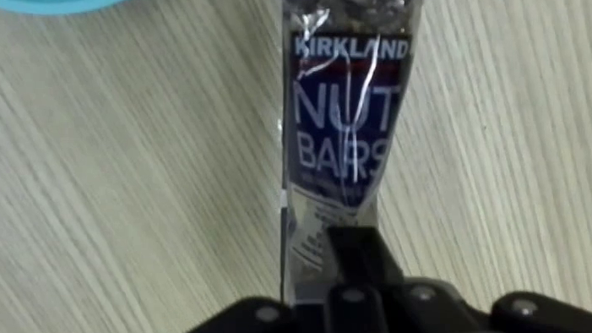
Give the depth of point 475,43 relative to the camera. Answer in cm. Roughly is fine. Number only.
25

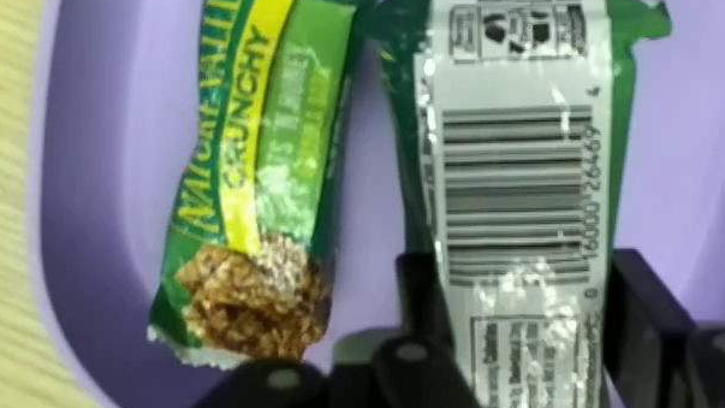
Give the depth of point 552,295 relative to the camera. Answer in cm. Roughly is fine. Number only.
15

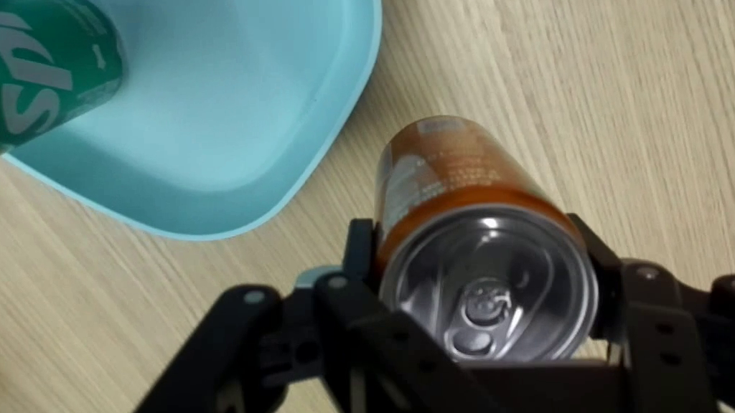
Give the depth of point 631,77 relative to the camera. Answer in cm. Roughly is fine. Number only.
27

